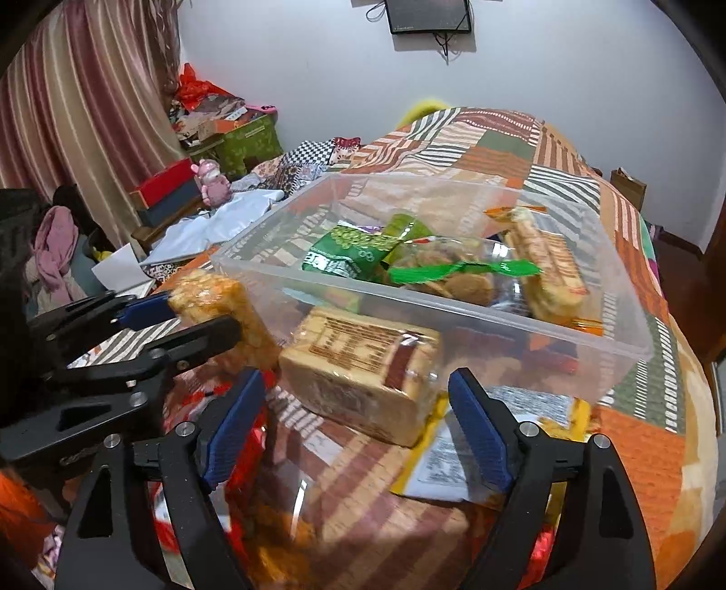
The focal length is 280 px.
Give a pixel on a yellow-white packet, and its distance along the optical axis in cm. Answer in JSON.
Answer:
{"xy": [440, 466], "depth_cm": 10.6}

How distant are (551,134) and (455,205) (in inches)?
20.16

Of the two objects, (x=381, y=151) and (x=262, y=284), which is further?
(x=381, y=151)

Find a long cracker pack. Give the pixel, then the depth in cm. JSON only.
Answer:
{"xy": [548, 267], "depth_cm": 12.7}

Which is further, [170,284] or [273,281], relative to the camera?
[170,284]

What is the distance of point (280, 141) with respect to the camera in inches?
64.69

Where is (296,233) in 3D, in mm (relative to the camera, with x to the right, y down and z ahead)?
(-51, -58, 232)

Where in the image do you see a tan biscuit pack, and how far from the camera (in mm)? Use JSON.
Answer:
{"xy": [363, 367], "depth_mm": 119}

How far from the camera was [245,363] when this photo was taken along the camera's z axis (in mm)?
155

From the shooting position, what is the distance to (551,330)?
92 millimetres

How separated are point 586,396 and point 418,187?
271 millimetres

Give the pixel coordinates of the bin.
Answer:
[612,344]

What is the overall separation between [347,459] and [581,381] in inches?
4.99

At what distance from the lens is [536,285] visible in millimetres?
127

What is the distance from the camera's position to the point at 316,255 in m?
0.198

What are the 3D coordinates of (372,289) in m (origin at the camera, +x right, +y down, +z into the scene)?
(0.008, -0.005, 0.126)

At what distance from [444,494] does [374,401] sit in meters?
0.054

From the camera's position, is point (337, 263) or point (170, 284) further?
point (170, 284)

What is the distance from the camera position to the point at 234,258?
178 mm

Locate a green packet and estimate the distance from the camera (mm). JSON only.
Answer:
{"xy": [349, 254], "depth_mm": 190}

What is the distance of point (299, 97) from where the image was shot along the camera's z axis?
4.462 ft

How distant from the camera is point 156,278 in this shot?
653 millimetres
